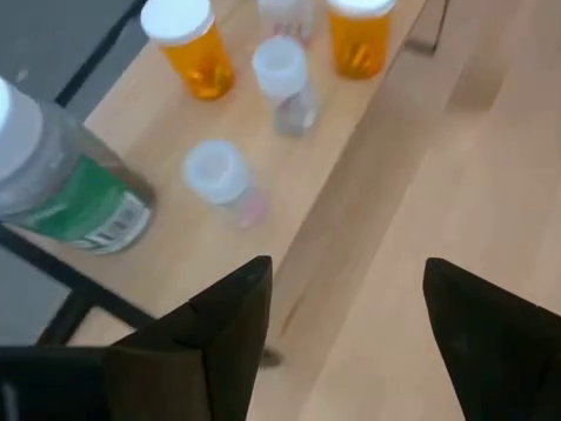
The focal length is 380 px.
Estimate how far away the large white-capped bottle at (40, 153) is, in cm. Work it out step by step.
Real size ~ 6.2 cm
Endpoints: (5, 223), (63, 109)
Size in the image = sqrt((63 - 5)**2 + (223 - 109)**2) = 128 px
Depth = focal length * real size / size in the image = 380 * 6.2 / 128 = 18.4 cm
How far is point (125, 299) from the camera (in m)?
0.244
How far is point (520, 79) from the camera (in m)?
0.433
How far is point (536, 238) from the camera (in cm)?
37.2
